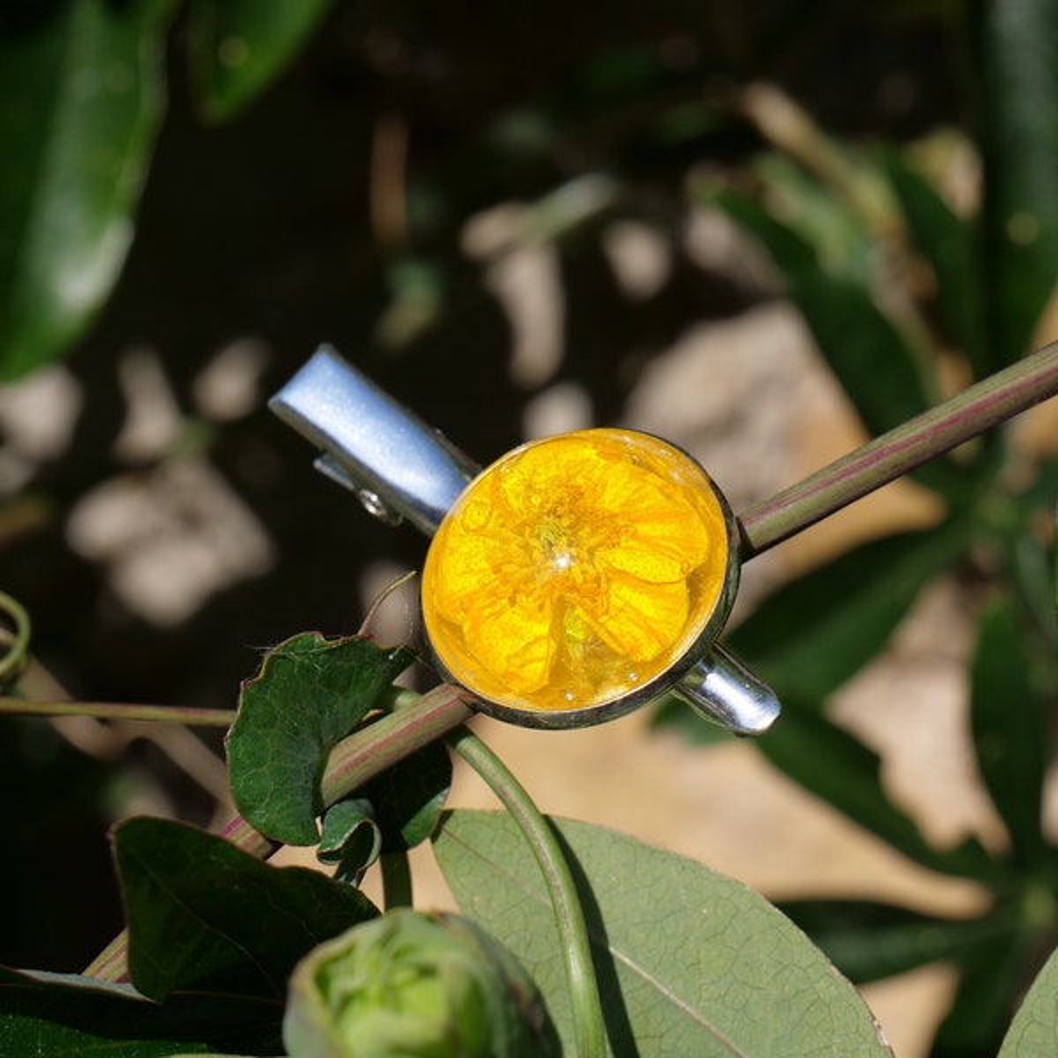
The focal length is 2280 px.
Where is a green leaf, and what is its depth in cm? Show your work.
Position in the image: (656, 946)
Endpoints: (434, 840), (886, 1048)
Size in the image = √((886 − 434)² + (1048 − 840)²) = 498 px
Physical size ≈ 4.0 cm
Distance from the camera = focal length × physical size / size in the image = 2280 × 4.0 / 498 = 18.3 cm
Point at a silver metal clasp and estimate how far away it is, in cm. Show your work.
Position in the image: (431, 491)
Endpoints: (290, 381), (762, 730)
Size in the image = √((762 − 290)² + (730 − 381)²) = 587 px
Physical size ≈ 4.8 cm
Distance from the camera = focal length × physical size / size in the image = 2280 × 4.8 / 587 = 18.6 cm
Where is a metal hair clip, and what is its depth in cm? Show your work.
Position in the image: (549, 558)
Endpoints: (281, 392), (778, 702)
Size in the image = √((778 − 281)² + (702 − 392)²) = 586 px
Physical size ≈ 4.5 cm
Distance from the camera = focal length × physical size / size in the image = 2280 × 4.5 / 586 = 17.5 cm
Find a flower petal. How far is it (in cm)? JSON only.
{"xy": [640, 618], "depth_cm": 17.3}
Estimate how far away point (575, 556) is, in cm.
17.2
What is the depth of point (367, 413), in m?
0.18
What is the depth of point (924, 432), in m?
0.17
